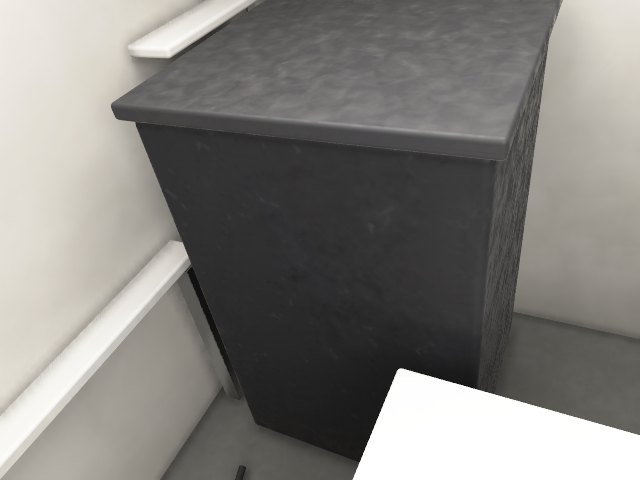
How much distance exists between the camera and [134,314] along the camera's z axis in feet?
4.54

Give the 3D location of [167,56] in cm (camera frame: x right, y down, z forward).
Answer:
(-37.3, -44.9, 129.5)

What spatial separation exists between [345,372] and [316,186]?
0.59 meters

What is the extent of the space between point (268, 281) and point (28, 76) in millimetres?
680

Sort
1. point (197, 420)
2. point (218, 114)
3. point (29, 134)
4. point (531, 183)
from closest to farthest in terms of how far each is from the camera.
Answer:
point (218, 114) < point (29, 134) < point (531, 183) < point (197, 420)

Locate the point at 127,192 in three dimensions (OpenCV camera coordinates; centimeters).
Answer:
(-51.6, -12.7, 141.8)

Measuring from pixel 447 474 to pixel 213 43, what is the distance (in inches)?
42.05

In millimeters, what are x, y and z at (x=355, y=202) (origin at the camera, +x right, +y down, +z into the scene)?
(67, -70, 994)

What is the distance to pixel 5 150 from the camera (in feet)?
3.59

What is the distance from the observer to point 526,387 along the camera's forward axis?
6.026 feet

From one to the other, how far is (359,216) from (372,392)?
1.943 ft

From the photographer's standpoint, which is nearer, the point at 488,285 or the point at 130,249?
the point at 488,285

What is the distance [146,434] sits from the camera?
1.66 metres

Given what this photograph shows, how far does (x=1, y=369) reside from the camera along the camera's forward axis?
117.3 cm

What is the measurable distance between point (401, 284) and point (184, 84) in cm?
61.3

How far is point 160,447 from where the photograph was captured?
1740mm

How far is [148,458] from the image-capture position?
1.69m

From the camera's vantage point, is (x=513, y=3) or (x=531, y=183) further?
(x=531, y=183)

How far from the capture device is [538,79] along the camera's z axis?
4.126ft

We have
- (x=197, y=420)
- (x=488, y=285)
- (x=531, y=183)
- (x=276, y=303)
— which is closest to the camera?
(x=488, y=285)

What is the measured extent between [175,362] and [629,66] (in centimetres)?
157.8

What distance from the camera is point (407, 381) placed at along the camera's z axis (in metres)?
1.06
